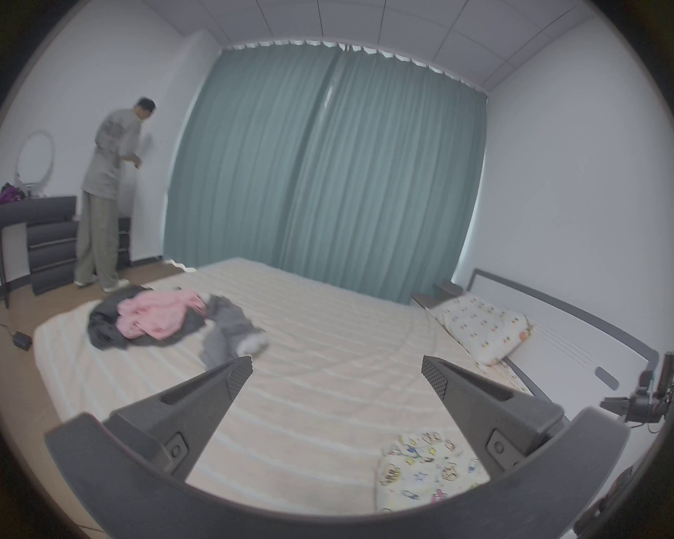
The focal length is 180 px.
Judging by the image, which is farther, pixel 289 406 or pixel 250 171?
pixel 250 171

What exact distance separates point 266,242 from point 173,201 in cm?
139.2

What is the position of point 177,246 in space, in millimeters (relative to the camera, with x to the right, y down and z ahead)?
(-1936, -285, 1778)

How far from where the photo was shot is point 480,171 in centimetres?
138.2

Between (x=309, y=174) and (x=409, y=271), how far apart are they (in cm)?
129.8

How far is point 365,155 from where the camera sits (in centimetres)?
146.3

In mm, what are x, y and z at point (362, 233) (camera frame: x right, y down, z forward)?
(235, -322, 1620)

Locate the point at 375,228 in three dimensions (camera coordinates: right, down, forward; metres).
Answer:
(0.356, -0.366, 1.604)

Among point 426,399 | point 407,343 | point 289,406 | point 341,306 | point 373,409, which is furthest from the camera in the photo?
point 341,306

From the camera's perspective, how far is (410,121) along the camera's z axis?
1353mm

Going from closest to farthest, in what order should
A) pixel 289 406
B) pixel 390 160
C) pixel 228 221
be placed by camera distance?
pixel 289 406
pixel 390 160
pixel 228 221

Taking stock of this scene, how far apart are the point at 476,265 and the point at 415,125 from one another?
1408mm

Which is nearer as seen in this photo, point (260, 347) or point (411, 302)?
point (260, 347)

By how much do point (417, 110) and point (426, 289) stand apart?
1815 mm

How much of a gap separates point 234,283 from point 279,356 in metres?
0.623

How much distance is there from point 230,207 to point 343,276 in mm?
1332

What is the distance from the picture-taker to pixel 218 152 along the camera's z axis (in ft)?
4.907

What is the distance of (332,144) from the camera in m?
1.456

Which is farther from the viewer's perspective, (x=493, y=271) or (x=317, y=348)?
(x=493, y=271)

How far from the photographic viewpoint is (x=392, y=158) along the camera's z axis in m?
1.451

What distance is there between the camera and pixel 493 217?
3.937 feet

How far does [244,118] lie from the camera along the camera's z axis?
140.0cm

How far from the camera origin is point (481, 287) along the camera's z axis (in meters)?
1.195
